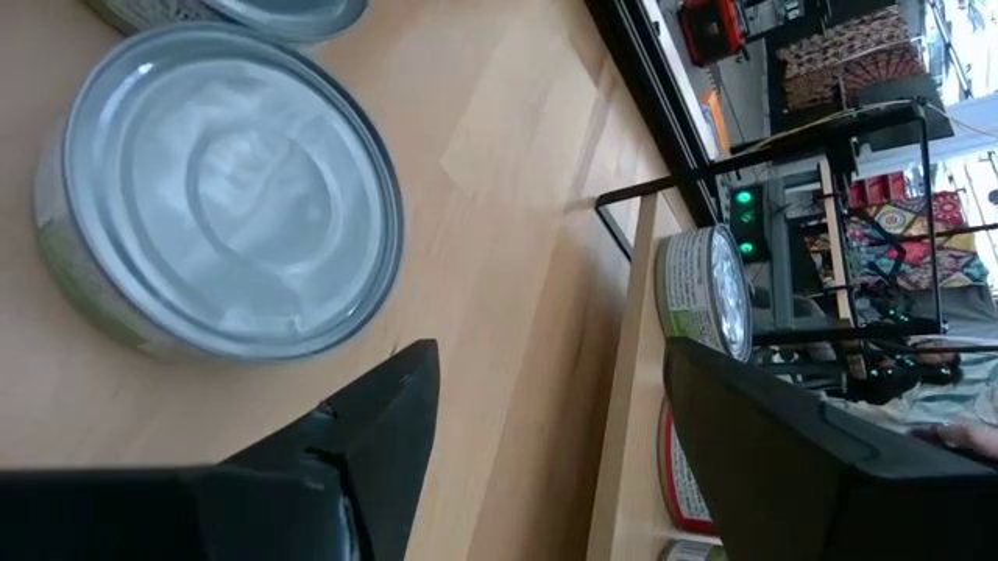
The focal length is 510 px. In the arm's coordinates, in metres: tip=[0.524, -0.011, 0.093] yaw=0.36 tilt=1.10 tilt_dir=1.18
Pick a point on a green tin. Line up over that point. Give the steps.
Green tin: pixel (219, 197)
Going straight down, the gripper lands at: (303, 394)
Gap right in the picture ≈ -0.050 m
Gap up in the picture ≈ 0.038 m
Picture right, in the arm's axes = (cos(yaw), sin(yaw)) = (cos(0.36), sin(0.36)) = (0.936, 0.352)
Picture up, in the arm's axes = (-sin(yaw), cos(yaw)) = (-0.352, 0.936)
Move = gap right · picture right + gap up · picture up = -0.050 · (0.936, 0.352) + 0.038 · (-0.352, 0.936) = (-0.060, 0.018) m
New position = tip + move = (0.524, -0.011) + (-0.060, 0.018) = (0.464, 0.007) m
Length of the move = √((-0.060)² + 0.018²) = 0.063 m
Already lined up (within 0.02 m)? 0.063 ≥ 0.02, so no
